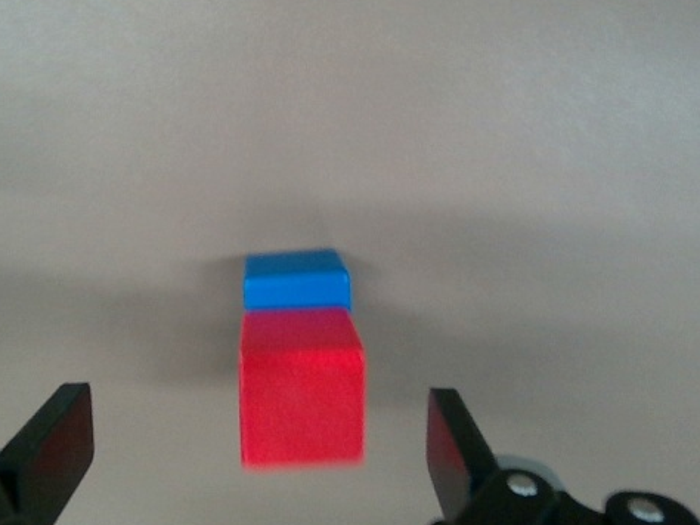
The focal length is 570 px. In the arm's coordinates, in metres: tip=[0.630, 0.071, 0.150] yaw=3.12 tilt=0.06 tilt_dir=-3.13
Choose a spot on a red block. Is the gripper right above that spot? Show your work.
Red block: at (302, 354)
Where the gripper would land: (264, 298)
Offset right in the picture ≈ 0.013 m
Offset up in the picture ≈ -0.007 m
Picture right, in the arm's axes = (cos(yaw), sin(yaw)) = (cos(3.12), sin(3.12)) = (-1.000, 0.022)
Picture up, in the arm's axes = (-sin(yaw), cos(yaw)) = (-0.022, -1.000)
Move = offset right × picture right + offset up × picture up = 0.013 × (-1.000, 0.022) + (-0.007) × (-0.022, -1.000) = (-0.013, 0.007) m
New position = tip + move = (0.630, 0.071) + (-0.013, 0.007) = (0.617, 0.078) m
Length of the move = √((-0.013)² + 0.007²) = 0.015 m
Lined up (within 0.02 m)? 0.015 < 0.02, so yes
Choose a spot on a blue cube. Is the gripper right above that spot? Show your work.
Blue cube: at (302, 278)
Where the gripper would land: (264, 298)
Offset right in the picture ≈ 0.017 m
Offset up in the picture ≈ 0.008 m
Picture right, in the arm's axes = (cos(yaw), sin(yaw)) = (cos(3.12), sin(3.12)) = (-1.000, 0.022)
Picture up, in the arm's axes = (-sin(yaw), cos(yaw)) = (-0.022, -1.000)
Move = offset right × picture right + offset up × picture up = 0.017 × (-1.000, 0.022) + 0.008 × (-0.022, -1.000) = (-0.017, -0.008) m
New position = tip + move = (0.630, 0.071) + (-0.017, -0.008) = (0.613, 0.063) m
Length of the move = √((-0.017)² + (-0.008)²) = 0.019 m
Lined up (within 0.02 m)? 0.019 < 0.02, so yes
